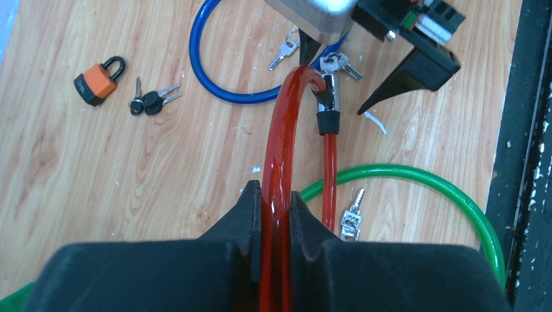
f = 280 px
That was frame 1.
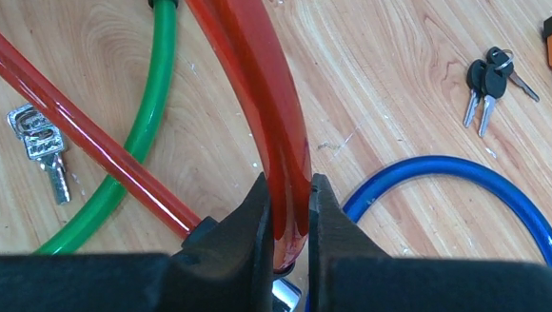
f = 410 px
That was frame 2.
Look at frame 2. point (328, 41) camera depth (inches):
11
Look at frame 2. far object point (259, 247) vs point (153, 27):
point (153, 27)
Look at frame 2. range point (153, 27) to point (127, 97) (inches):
2
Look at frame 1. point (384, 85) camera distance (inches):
8
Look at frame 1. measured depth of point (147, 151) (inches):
14
